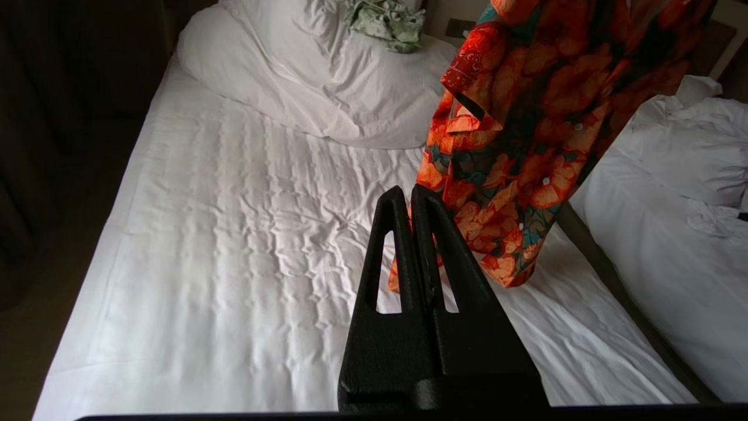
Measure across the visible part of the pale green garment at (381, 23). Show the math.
Actual span: about 23.1 cm
Endpoints: (344, 17), (421, 30)
Span in pixels = sqrt((421 - 344)^2 + (30 - 17)^2) = 78 px
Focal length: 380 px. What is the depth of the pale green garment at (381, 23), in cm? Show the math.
Distance from the camera = focal length * actual span / span in pixels = 380 * 23.1 / 78 = 112.5 cm
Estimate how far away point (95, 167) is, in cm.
165.5
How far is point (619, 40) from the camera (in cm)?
44.3
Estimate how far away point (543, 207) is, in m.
0.626
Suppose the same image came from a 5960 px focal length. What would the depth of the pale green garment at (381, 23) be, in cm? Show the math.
Distance from the camera = focal length * actual span / span in pixels = 5960 * 23.1 / 78 = 1765.1 cm
